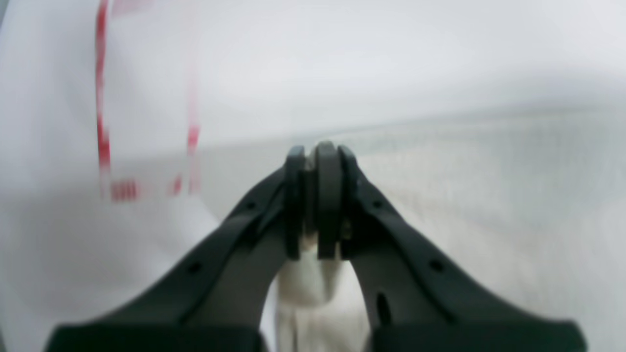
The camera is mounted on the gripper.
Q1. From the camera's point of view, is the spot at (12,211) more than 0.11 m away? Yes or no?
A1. yes

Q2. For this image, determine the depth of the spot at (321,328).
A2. Depth: 0.187 m.

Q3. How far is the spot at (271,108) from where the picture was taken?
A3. 0.215 m from the camera.

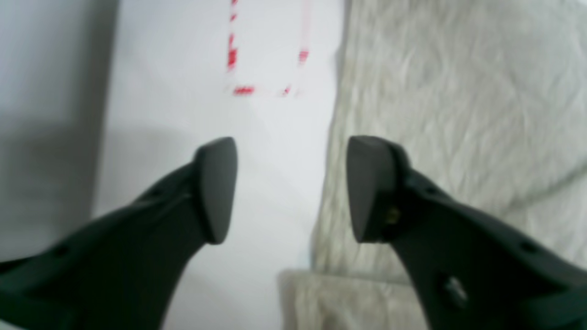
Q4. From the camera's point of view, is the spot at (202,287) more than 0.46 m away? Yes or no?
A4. no

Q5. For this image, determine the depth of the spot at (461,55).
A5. Depth: 0.226 m.

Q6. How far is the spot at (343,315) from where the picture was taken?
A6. 0.223 m from the camera.

